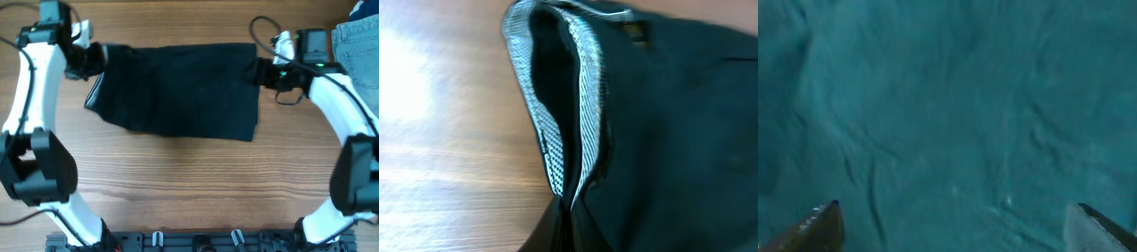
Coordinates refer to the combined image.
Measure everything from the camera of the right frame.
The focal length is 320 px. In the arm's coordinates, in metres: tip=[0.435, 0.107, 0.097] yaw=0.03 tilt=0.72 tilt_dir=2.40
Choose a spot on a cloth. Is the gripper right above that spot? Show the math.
Cloth: at (974, 72)
Going straight down, the gripper lands at: (1058, 170)
Error right in the image ≈ -0.055 m
Error up in the image ≈ 0.061 m
Image right, in the arm's axes = (cos(yaw), sin(yaw)) = (cos(0.03), sin(0.03)) = (1.000, 0.030)
Image up, in the arm's axes = (-sin(yaw), cos(yaw)) = (-0.030, 1.000)
Move = error right × image right + error up × image up = -0.055 × (1.000, 0.030) + 0.061 × (-0.030, 1.000) = (-0.057, 0.059) m
New position = tip + move = (0.435, 0.107) + (-0.057, 0.059) = (0.378, 0.166) m
Distance to move = √((-0.057)² + 0.059²) = 0.082 m
Lined up (within 0.02 m)? 0.082 ≥ 0.02, so no
